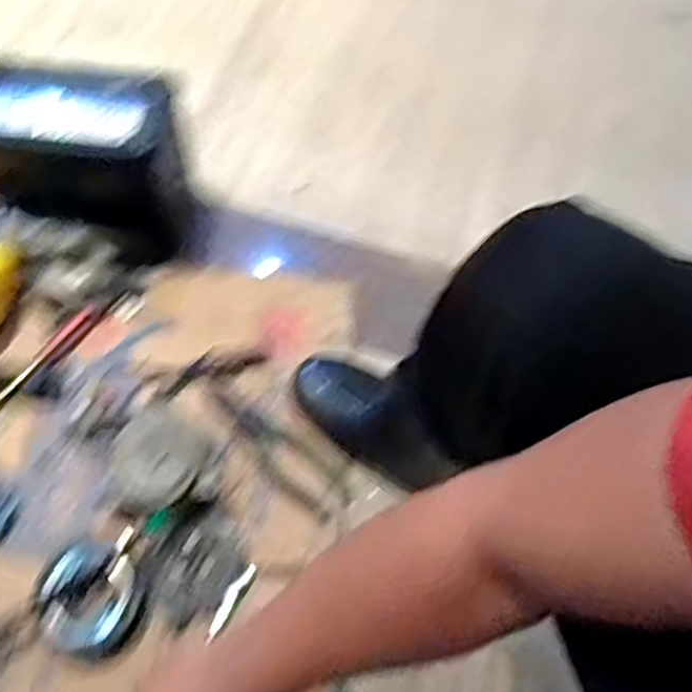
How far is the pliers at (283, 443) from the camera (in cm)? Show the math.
Edge pixels: (207, 389), (341, 512)
Physical size across the line of sight ≈ 20.0 cm
Size in the image = √((341 - 207)² + (512 - 389)²) = 182 px
Focal length ≈ 740 px
Distance = focal length × physical size / size in the image = 740 × 20.0 / 182 = 81.3 cm
